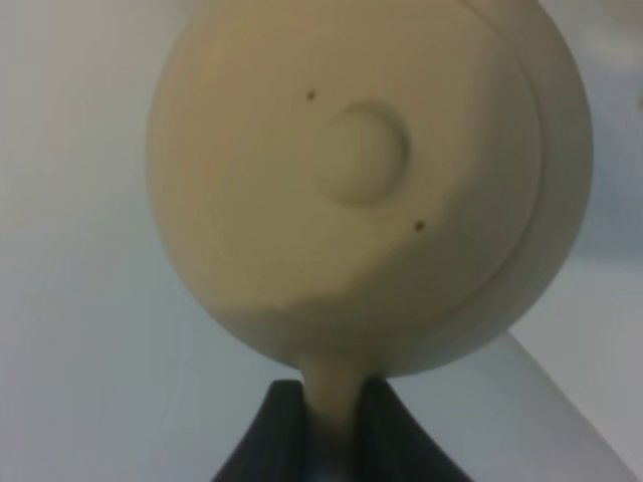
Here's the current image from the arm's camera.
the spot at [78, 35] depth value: 21 cm
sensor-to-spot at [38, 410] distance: 28 cm
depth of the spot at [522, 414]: 29 cm
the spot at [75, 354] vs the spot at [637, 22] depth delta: 7 cm
